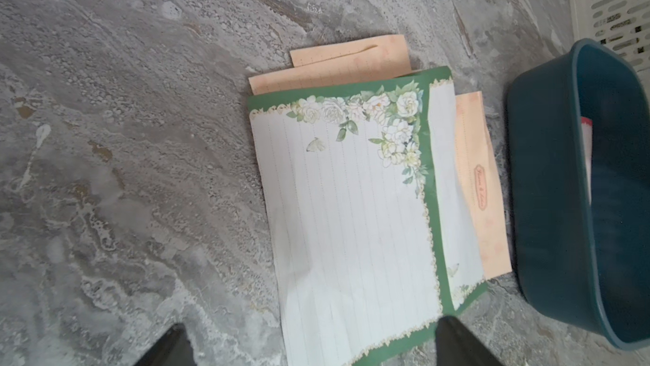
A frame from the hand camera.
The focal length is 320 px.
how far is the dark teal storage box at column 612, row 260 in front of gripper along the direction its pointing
18.4 cm more.
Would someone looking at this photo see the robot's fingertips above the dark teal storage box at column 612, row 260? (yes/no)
No.
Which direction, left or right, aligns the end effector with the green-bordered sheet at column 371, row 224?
For the green-bordered sheet at column 371, row 224, it's right.
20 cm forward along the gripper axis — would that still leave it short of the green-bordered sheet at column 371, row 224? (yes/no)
no
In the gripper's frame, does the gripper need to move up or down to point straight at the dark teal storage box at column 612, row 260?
Move the gripper down.
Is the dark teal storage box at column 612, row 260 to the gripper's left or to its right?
I'm going with right.
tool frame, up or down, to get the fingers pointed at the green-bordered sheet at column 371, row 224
Shift down.
